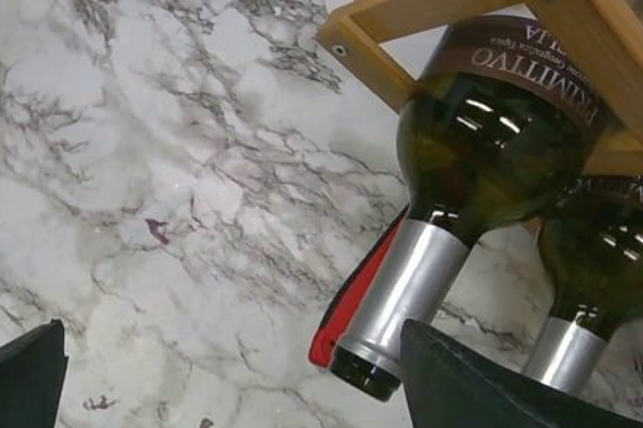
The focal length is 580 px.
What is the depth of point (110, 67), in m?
0.481
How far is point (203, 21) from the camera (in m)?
0.469
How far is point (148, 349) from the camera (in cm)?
41.4
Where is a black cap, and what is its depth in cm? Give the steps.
Position in the image: (347, 365)
Endpoints: (332, 359), (394, 391)
Apparent span = sqrt((394 - 332)^2 + (391 - 359)^2) = 70 px
Real span: about 2.6 cm
Depth = focal length * real span / apparent span = 580 * 2.6 / 70 = 21.5 cm
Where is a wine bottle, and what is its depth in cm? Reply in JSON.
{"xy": [500, 126], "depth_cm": 20.5}
